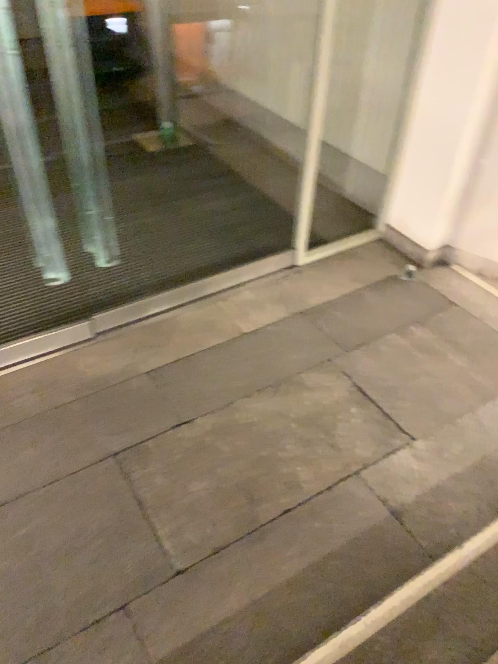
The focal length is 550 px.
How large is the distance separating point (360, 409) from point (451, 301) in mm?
1031

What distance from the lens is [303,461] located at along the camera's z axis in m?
2.18

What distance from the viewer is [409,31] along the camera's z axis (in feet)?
9.96

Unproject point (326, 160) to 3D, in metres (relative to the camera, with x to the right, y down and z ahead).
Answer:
(0.56, -1.16, 3.85)

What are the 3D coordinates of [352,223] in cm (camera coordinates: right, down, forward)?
(70, -68, 367)

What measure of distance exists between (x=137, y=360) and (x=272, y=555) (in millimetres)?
1124

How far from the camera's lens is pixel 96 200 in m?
2.33

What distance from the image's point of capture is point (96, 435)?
225 centimetres

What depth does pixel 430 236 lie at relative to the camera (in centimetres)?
325

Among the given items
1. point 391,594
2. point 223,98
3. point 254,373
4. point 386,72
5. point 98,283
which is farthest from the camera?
point 223,98

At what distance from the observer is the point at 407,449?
2.25m

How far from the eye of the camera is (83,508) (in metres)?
1.99

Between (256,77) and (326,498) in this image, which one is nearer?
(326,498)

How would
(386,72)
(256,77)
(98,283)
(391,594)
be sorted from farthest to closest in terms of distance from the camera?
(256,77)
(386,72)
(98,283)
(391,594)

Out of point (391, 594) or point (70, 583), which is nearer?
point (391, 594)

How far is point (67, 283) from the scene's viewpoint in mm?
3027

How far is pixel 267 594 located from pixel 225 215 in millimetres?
2503

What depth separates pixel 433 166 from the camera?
3.01 meters

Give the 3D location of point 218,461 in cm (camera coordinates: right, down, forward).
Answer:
(-12, 54, 217)

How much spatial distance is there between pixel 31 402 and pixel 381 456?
59.1 inches

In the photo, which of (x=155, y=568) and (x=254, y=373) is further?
(x=254, y=373)

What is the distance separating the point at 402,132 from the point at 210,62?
7.18 ft

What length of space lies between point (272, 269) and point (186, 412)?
1162 mm
